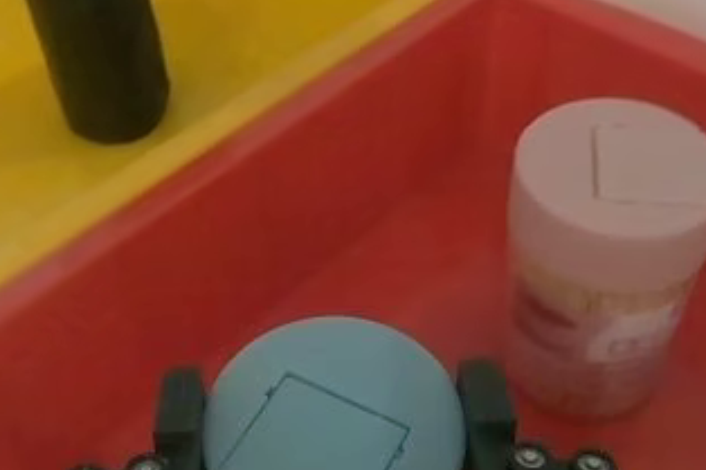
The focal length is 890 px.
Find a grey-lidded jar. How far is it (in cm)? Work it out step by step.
Pixel: (333, 450)
Endpoints: (205, 446), (464, 446)
Size in pixels = 464 - 205 = 259 px
Physical size ~ 4.7 cm
Distance = focal length * physical size / size in pixels = 890 * 4.7 / 259 = 16.2 cm
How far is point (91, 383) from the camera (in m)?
0.24
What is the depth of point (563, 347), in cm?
23.1
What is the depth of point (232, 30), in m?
0.40
